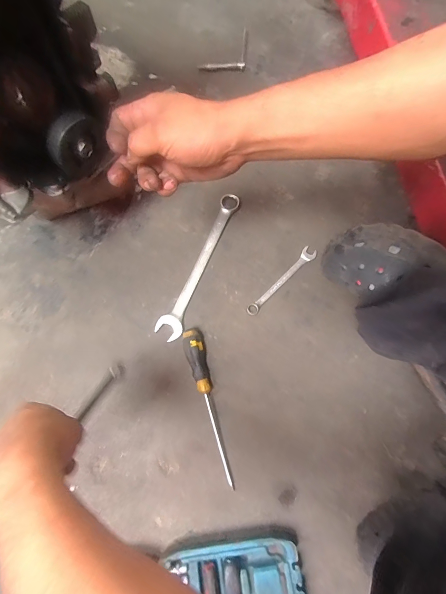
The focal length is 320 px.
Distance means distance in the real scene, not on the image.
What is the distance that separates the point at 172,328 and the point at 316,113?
1.250 ft

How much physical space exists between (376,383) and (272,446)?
0.197 m

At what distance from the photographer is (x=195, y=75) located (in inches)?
25.81

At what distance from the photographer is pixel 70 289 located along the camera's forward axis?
0.557 m

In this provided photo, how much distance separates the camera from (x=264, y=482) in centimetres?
49.1

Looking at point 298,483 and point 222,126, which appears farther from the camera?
point 298,483

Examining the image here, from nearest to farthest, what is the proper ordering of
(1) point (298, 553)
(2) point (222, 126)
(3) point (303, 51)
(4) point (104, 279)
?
(2) point (222, 126), (1) point (298, 553), (4) point (104, 279), (3) point (303, 51)

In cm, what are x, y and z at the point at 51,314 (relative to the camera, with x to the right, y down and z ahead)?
(-29.2, 2.9, 54.2)

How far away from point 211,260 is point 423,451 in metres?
0.458

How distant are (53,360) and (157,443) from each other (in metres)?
0.222

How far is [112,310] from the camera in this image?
0.551 meters

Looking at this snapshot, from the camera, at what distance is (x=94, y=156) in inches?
15.61

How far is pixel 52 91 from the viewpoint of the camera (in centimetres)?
33.8

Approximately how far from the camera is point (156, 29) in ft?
2.265

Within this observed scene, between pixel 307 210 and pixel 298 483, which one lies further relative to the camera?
pixel 307 210

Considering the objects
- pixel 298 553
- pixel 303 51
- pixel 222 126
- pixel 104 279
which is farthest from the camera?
pixel 303 51

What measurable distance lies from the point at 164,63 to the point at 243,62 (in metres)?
0.164

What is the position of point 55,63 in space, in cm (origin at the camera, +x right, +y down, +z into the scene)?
(-17.4, -24.1, 32.8)

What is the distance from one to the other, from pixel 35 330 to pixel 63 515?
409 millimetres

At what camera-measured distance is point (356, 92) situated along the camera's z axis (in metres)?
0.239

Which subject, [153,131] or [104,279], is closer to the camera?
[153,131]

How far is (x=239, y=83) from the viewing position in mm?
656

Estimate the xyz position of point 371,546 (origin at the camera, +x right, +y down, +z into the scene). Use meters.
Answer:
(0.207, 0.346, 0.441)
